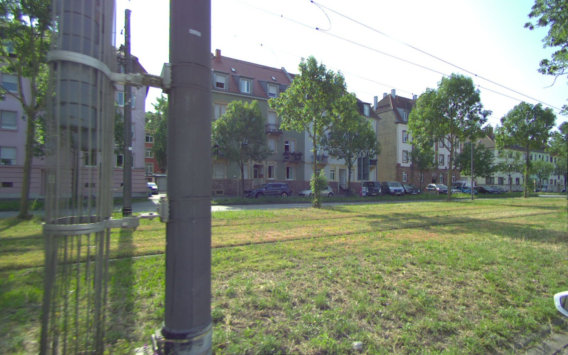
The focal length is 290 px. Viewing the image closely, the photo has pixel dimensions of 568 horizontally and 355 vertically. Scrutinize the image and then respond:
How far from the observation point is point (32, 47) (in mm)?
1532

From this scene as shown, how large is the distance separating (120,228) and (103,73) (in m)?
7.21

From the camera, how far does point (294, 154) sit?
40.3 meters

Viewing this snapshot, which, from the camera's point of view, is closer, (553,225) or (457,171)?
(553,225)

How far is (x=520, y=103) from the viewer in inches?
1169

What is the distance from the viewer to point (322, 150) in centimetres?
4288

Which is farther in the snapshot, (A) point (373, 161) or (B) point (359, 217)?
(A) point (373, 161)

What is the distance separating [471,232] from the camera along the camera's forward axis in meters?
7.64

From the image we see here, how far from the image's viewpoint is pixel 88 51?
1.70 m

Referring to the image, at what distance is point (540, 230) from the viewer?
787cm

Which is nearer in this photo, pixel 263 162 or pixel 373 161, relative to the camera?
pixel 263 162

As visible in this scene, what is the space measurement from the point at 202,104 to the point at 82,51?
0.71m

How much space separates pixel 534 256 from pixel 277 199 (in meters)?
21.2

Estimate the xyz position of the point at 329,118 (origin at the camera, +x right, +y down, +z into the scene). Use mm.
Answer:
(2353, -3208, 15951)

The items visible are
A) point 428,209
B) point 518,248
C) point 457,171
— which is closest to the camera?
point 518,248

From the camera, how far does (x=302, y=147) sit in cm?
4108

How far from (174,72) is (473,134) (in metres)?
28.5

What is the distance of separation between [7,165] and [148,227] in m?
27.1

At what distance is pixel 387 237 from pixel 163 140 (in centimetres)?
595

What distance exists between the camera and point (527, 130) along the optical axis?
90.6 ft

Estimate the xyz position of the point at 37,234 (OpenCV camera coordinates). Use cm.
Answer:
(-601, 127, 705)

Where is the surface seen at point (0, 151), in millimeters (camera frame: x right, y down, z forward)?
(-24860, -2310, 25347)

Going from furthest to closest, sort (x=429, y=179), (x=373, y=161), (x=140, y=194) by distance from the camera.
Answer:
1. (x=429, y=179)
2. (x=373, y=161)
3. (x=140, y=194)
